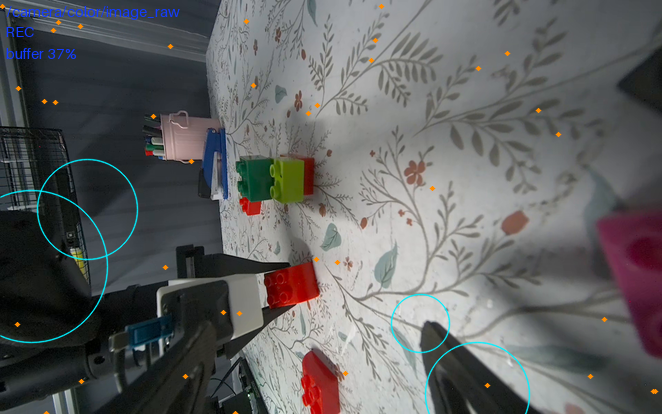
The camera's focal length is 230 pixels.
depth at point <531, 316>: 88 millimetres
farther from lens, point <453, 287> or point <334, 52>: point <334, 52>
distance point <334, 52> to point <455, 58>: 94 millimetres
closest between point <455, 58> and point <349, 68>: point <455, 58>
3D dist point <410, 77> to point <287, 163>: 97 millimetres
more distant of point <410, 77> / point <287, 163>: point <287, 163>
